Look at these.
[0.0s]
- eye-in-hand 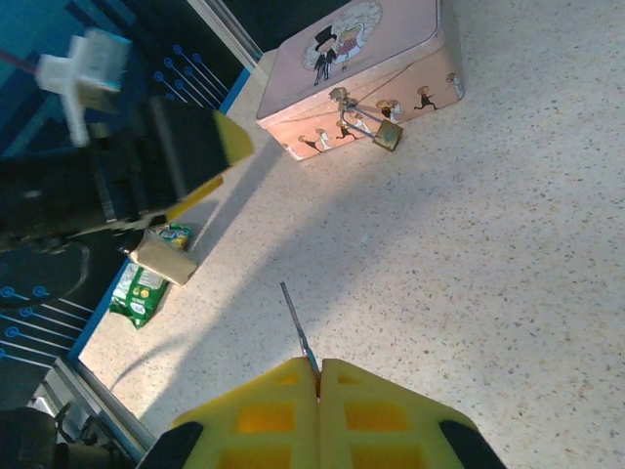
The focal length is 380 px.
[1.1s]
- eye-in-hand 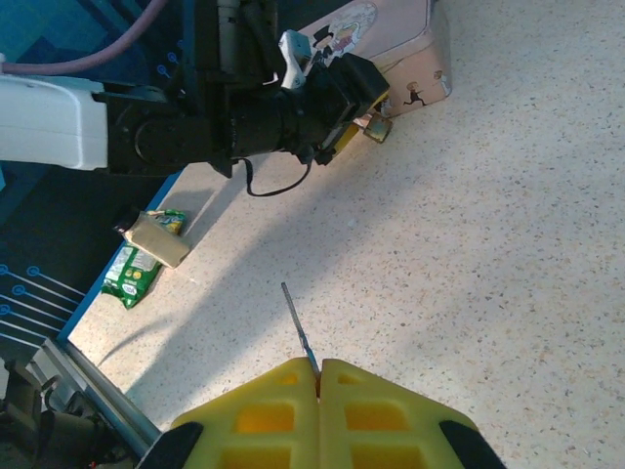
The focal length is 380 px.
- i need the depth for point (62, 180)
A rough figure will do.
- Looks like 667 mm.
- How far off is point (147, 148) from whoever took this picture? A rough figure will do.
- Estimated at 274 mm.
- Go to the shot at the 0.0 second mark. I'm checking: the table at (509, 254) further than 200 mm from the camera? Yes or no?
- yes
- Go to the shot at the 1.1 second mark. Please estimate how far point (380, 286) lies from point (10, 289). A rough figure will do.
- Somewhere around 633 mm.
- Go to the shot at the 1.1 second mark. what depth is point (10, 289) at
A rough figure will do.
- Point (10, 289) sits about 631 mm away.
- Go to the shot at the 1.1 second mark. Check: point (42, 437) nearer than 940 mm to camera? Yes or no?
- yes
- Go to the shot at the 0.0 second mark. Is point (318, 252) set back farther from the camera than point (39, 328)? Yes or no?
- no
